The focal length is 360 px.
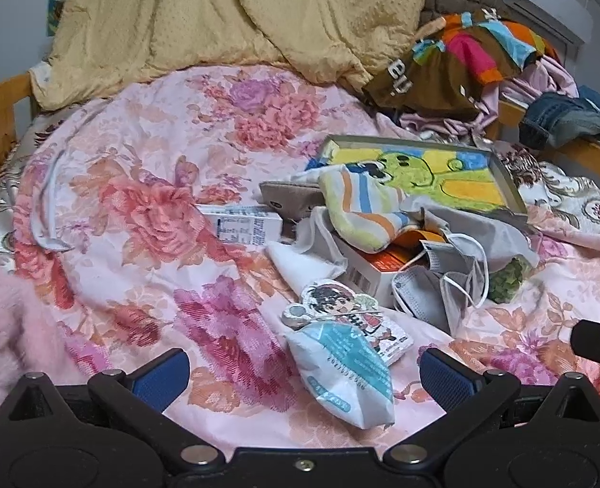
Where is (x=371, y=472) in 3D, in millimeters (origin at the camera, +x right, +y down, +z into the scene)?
(13, 41, 53)

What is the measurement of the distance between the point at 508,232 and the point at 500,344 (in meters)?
0.12

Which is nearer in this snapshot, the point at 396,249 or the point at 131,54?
the point at 396,249

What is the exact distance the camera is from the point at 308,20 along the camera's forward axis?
3.324 feet

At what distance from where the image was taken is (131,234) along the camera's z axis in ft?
0.98

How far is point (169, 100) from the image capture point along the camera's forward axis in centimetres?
75.8

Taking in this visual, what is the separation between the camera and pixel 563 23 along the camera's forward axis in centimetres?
134.4

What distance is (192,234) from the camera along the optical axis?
340 mm

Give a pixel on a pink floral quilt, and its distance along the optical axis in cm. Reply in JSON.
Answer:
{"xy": [148, 185], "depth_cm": 42.3}

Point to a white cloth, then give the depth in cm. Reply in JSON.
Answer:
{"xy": [300, 261], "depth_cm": 34.8}

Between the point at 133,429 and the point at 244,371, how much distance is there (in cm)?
18.8

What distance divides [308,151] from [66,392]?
709 mm

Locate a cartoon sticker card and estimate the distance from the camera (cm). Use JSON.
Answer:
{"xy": [343, 304], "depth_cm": 28.6}

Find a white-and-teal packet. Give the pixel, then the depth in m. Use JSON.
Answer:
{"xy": [343, 366], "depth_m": 0.208}

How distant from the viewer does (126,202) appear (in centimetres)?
33.1

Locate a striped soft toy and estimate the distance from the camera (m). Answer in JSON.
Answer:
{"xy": [362, 209], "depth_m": 0.372}

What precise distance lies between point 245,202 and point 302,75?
1.952 feet

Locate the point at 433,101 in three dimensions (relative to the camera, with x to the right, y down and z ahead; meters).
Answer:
(0.328, -0.358, 0.795)

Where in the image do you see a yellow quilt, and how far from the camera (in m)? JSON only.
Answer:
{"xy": [234, 8], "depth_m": 0.928}

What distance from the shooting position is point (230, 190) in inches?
20.90

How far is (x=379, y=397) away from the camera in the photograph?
19.2cm

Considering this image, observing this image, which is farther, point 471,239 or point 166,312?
point 471,239

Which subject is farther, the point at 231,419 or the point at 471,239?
the point at 471,239
